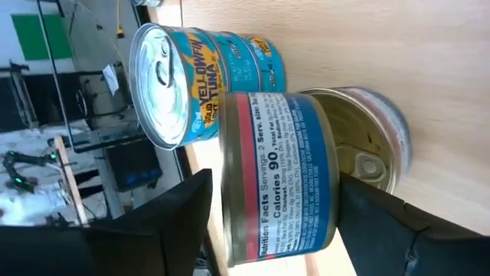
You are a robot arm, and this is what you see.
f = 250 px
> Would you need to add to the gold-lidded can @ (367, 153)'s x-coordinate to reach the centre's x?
no
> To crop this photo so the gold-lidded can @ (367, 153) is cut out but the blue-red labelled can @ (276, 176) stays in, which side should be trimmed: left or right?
right
